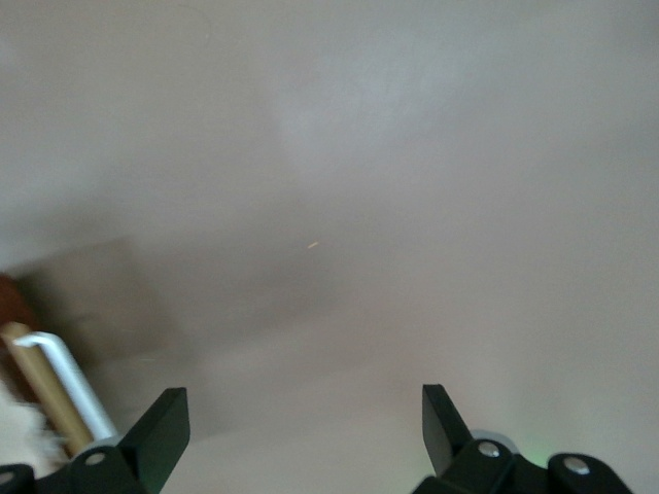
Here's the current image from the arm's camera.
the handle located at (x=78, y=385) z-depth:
46.8cm
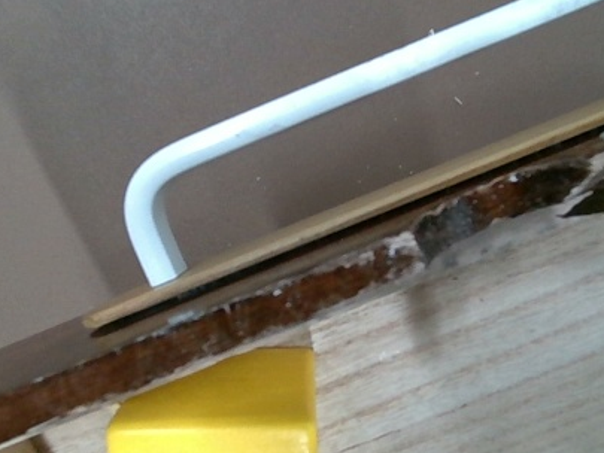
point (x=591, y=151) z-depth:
11.0cm
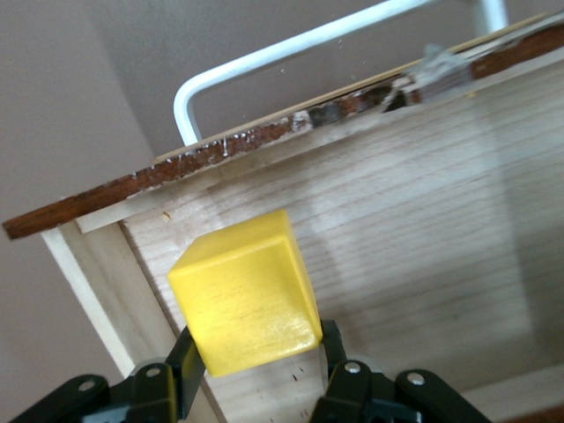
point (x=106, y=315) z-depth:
17.6cm
